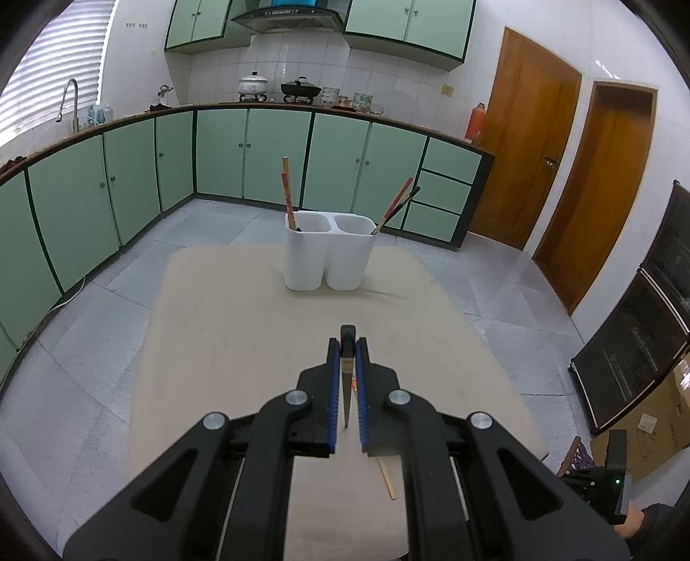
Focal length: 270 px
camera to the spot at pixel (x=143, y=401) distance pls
About 0.24 metres from the camera.

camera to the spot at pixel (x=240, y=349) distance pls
About 0.34 metres from the camera.

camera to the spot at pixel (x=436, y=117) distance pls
About 1.76 metres from the camera.

